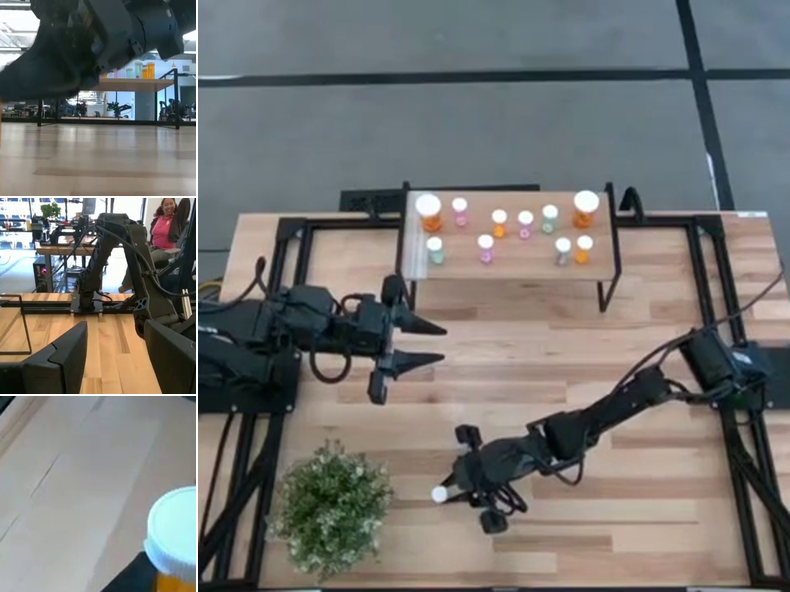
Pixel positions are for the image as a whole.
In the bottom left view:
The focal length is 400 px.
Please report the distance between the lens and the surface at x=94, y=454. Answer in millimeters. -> 214mm
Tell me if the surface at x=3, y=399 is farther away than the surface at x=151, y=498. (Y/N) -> Y
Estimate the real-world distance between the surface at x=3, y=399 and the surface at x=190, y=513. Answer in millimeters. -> 197mm
